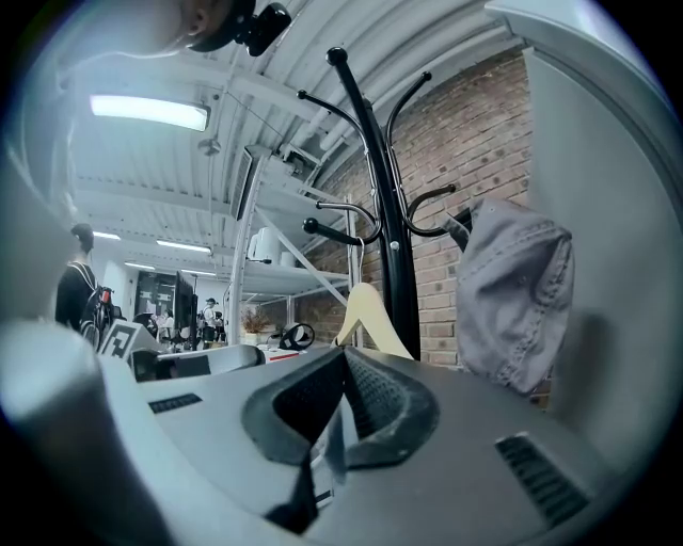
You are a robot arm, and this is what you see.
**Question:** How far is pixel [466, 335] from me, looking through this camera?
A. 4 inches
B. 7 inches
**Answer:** A

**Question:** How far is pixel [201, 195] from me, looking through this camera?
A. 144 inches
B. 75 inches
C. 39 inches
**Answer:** B

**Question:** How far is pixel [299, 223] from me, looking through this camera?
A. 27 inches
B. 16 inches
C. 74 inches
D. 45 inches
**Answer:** D

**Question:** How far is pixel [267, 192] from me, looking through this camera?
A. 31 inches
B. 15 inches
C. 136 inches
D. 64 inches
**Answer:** A

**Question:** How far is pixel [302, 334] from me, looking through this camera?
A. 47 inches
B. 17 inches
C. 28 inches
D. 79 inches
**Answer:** A

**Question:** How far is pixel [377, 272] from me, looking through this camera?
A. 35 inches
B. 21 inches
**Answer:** A

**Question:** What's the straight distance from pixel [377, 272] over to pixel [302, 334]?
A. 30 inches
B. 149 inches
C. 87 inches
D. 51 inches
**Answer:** A

